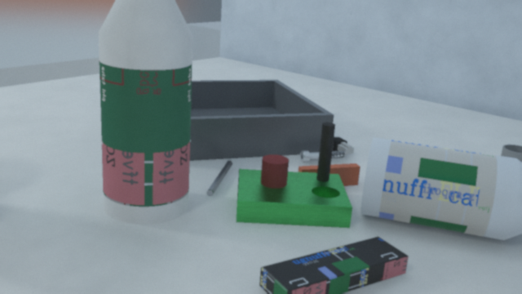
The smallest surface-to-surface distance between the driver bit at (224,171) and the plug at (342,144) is 0.13 m.
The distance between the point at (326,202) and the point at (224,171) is 0.12 m.
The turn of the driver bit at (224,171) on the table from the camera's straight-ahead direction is 9 degrees.
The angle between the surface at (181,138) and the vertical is 0 degrees.
